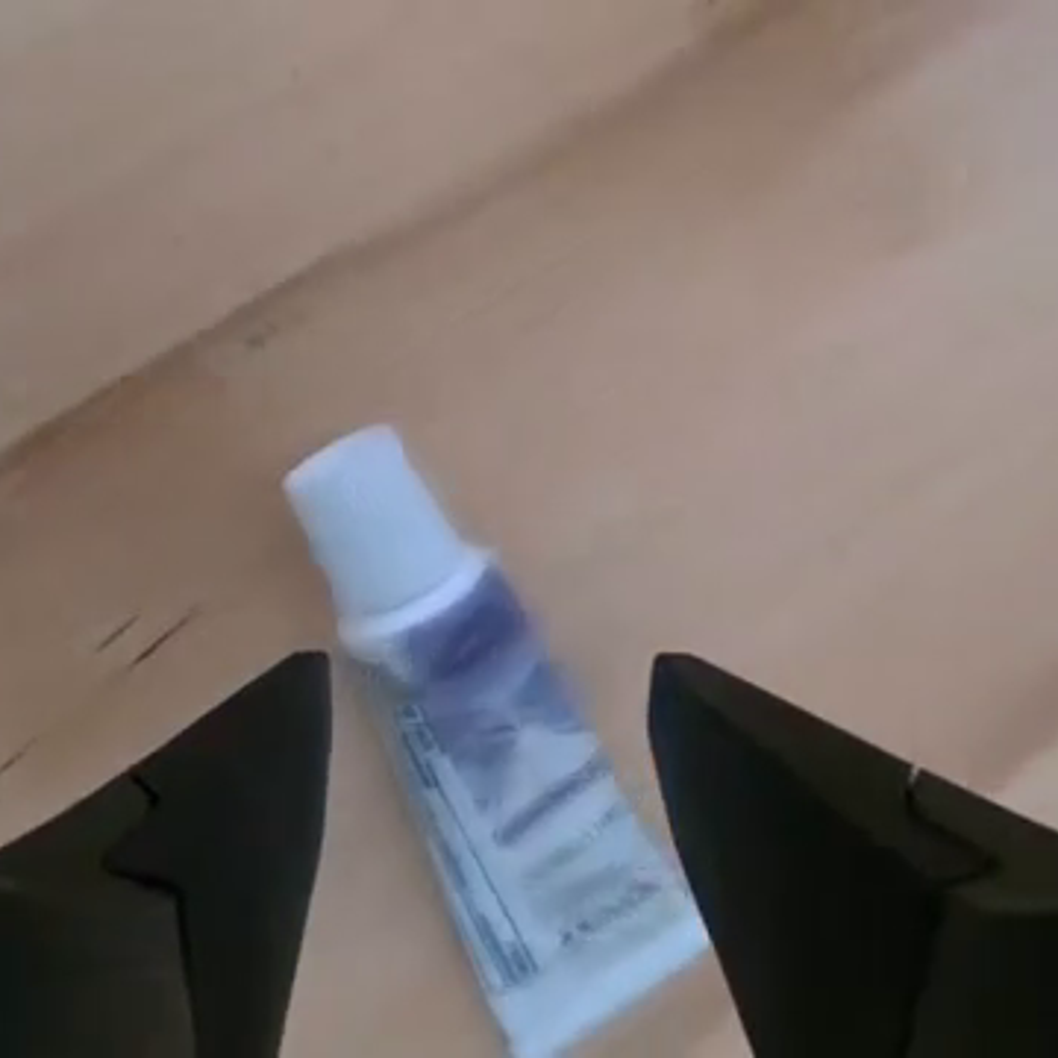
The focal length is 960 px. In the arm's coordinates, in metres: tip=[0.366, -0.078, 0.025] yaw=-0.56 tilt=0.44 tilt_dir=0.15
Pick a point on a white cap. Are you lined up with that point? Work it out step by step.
White cap: pixel (392, 548)
Going straight down, the gripper lands at: (461, 684)
Gap right in the image ≈ -0.008 m
Gap up in the image ≈ 0.017 m
Image right, in the arm's axes = (cos(yaw), sin(yaw)) = (cos(-0.56), sin(-0.56)) = (0.847, -0.531)
Image up, in the arm's axes = (-sin(yaw), cos(yaw)) = (0.531, 0.847)
Move = gap right · image right + gap up · image up = -0.008 · (0.847, -0.531) + 0.017 · (0.531, 0.847) = (0.002, 0.019) m
Goal = tip + move = (0.366, -0.078) + (0.002, 0.019) = (0.368, -0.059) m
Distance to move = √(0.002² + 0.019²) = 0.019 m
Lined up (within 0.02 m)? 0.019 < 0.02, so yes
